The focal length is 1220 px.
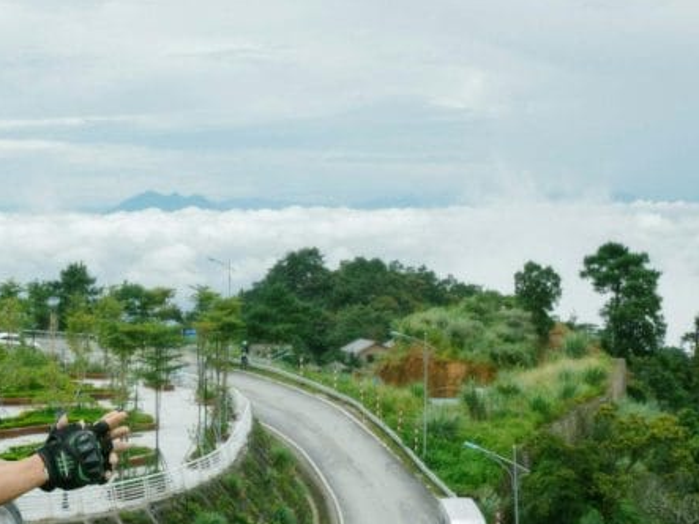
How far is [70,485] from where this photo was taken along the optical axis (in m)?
2.68

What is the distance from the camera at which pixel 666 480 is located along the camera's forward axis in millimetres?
54172

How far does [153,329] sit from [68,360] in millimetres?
13249

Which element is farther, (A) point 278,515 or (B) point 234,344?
(B) point 234,344

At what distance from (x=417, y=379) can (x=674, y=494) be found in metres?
25.3

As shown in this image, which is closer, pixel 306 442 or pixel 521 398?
pixel 306 442

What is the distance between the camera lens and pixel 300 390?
67.3 m

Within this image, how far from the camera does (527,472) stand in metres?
52.2

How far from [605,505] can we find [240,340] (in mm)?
24605

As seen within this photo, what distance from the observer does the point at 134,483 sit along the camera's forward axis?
3186 cm

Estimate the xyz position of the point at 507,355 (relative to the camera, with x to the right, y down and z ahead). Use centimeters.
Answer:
(974, 592, 7888)

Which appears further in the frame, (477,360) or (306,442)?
(477,360)

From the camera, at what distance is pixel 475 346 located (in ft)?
257

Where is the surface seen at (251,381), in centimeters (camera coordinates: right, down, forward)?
(-562, 685, 6972)

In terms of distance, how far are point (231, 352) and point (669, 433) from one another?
2496cm

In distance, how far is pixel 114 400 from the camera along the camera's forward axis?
4869 centimetres

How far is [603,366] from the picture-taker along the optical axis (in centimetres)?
7293

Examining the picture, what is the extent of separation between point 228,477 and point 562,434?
85.0ft

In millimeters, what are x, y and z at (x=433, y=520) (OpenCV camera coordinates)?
(3150, 10001, 48163)

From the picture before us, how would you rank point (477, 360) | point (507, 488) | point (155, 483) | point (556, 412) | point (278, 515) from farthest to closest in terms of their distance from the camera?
point (477, 360) > point (556, 412) > point (507, 488) > point (278, 515) > point (155, 483)

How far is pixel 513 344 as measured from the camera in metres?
79.6

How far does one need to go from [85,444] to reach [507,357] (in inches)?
3032

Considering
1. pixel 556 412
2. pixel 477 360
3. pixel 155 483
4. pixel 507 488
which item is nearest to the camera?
pixel 155 483
